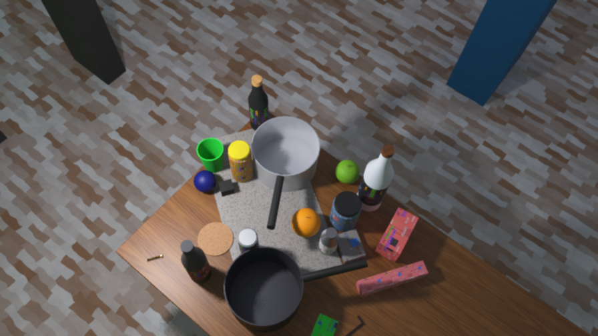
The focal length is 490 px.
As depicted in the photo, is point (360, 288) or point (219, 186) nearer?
point (360, 288)

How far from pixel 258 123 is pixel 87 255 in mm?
1028

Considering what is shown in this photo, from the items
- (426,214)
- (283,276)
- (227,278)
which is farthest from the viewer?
(426,214)

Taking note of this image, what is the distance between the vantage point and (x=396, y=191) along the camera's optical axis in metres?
2.193

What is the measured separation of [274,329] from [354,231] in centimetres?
35.2

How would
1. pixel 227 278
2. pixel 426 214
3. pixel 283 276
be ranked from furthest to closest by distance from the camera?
pixel 426 214 → pixel 283 276 → pixel 227 278

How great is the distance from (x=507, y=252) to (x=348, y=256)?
3.446 ft

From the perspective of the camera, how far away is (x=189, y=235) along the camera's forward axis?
4.556ft

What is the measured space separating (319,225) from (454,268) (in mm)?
400

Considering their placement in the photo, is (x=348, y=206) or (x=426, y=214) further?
(x=426, y=214)

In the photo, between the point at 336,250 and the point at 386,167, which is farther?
the point at 336,250

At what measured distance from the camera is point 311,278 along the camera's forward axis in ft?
4.017

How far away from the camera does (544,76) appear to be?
2536 millimetres

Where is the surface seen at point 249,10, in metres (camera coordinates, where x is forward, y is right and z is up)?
(2.682, -0.271, 0.873)

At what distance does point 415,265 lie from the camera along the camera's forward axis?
1.328 meters

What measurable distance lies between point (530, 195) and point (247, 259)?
1.502 metres

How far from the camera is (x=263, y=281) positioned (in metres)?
1.329

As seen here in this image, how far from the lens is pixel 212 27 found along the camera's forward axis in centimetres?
261.6

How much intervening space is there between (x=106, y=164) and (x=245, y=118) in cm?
67.3

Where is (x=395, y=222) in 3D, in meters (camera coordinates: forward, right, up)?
(1.345, 0.267, -0.151)

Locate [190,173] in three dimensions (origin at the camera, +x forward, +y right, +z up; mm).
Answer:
(2201, -492, -23)

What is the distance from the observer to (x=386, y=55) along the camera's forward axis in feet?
8.413

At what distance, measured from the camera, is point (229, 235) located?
4.554 ft
